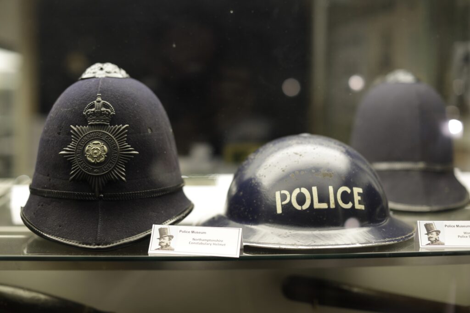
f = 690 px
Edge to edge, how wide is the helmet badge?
10.0 cm.
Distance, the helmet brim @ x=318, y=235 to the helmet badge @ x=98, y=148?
31.6 cm.
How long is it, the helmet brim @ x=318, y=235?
28.1 cm.
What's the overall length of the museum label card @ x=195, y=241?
11.6 cm.
